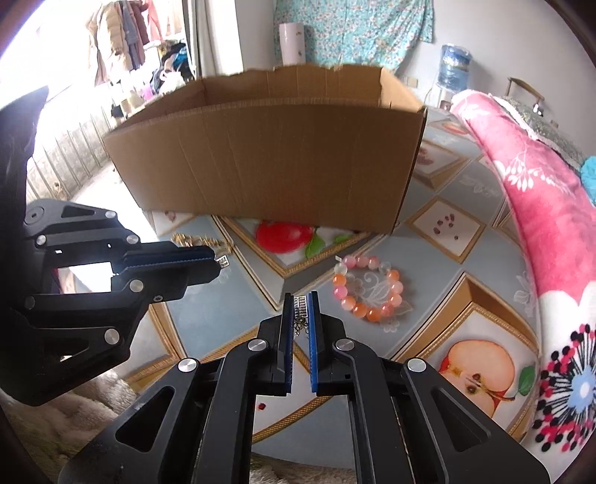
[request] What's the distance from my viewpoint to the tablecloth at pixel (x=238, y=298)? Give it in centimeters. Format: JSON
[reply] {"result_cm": 16.2}
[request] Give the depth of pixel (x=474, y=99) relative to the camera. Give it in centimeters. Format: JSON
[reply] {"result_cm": 46.6}
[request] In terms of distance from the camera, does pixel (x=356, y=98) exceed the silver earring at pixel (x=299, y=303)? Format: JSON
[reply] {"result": true}
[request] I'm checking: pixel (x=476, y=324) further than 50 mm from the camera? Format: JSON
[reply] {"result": true}
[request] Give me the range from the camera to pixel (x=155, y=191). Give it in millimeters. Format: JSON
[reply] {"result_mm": 203}
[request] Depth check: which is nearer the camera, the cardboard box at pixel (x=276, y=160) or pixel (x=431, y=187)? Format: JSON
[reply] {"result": "cardboard box at pixel (x=276, y=160)"}
